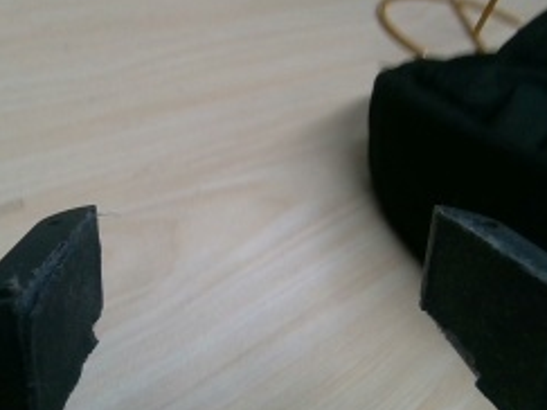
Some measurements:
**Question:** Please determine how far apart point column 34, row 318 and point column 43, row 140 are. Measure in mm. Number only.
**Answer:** 176

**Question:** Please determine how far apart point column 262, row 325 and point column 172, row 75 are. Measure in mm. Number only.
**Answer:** 166

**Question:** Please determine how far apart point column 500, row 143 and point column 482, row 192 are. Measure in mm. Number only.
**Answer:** 20

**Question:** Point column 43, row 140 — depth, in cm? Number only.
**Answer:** 21.8

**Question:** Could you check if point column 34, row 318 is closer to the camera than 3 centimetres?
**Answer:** No.

